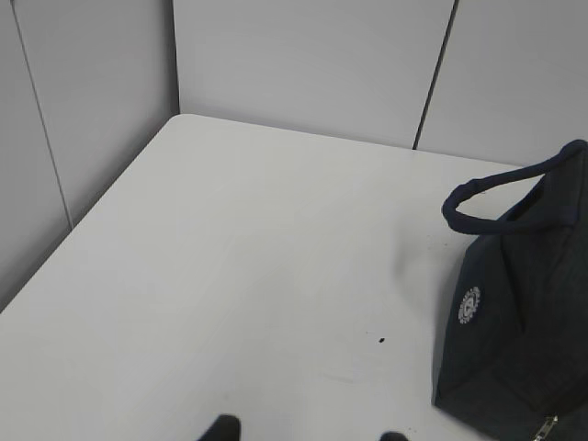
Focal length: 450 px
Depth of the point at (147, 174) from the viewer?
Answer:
Estimated at 62.6 cm.
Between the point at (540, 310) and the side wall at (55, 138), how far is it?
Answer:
Around 51.6 cm, point to point.
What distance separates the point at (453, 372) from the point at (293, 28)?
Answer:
roughly 51.3 cm
